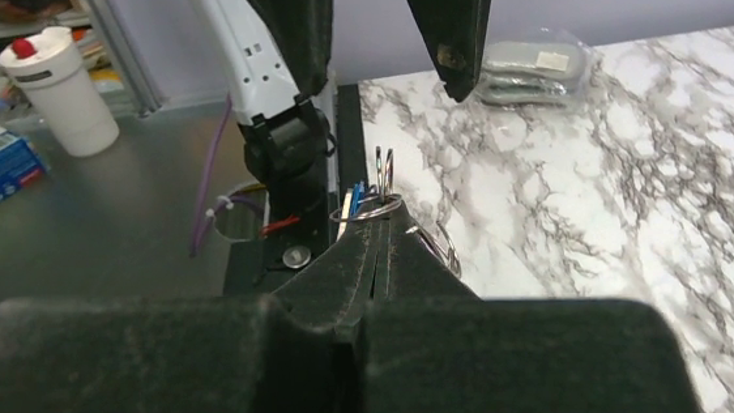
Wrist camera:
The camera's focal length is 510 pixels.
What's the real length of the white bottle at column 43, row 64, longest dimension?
17 cm
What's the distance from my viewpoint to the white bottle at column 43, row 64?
64 cm
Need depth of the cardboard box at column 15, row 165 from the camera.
68 cm
